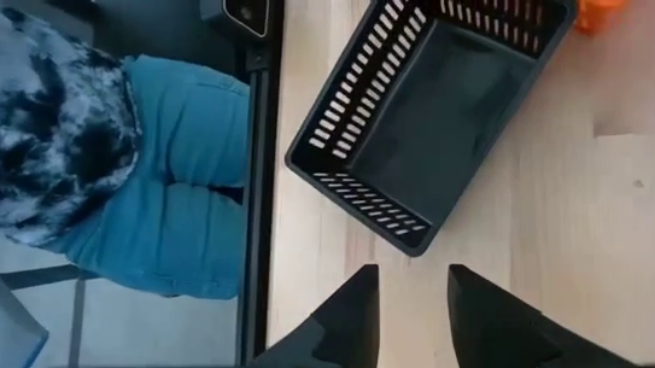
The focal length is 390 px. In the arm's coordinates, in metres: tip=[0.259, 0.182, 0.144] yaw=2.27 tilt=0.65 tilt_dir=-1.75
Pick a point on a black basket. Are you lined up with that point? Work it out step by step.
Black basket: at (428, 115)
Spot straight below the gripper: (507, 274)
Gap right in the picture ≈ -0.049 m
Gap up in the picture ≈ 0.111 m
Picture right, in the arm's axes = (cos(yaw), sin(yaw)) = (cos(2.27), sin(2.27)) = (-0.644, 0.765)
Picture up, in the arm's axes = (-sin(yaw), cos(yaw)) = (-0.765, -0.644)
Move = gap right · picture right + gap up · picture up = -0.049 · (-0.644, 0.765) + 0.111 · (-0.765, -0.644) = (-0.053, -0.109) m
New position = tip + move = (0.259, 0.182) + (-0.053, -0.109) = (0.206, 0.073) m
Distance to move = √((-0.053)² + (-0.109)²) = 0.121 m
Lined up (within 0.02 m)? 0.121 ≥ 0.02, so no
